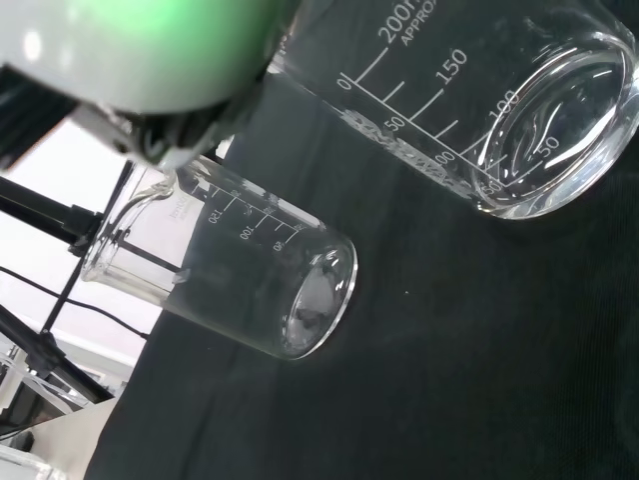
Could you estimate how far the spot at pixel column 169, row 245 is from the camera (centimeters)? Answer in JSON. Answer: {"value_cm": 22.9}
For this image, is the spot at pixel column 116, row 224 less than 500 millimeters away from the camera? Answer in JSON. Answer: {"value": true}
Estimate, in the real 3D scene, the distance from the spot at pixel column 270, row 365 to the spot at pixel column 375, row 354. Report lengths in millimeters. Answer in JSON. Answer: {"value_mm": 87}
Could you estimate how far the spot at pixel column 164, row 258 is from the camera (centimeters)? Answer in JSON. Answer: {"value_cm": 23.0}
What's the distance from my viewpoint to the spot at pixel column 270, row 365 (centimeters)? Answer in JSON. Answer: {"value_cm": 28.8}
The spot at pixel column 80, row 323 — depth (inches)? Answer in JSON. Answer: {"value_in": 80.5}
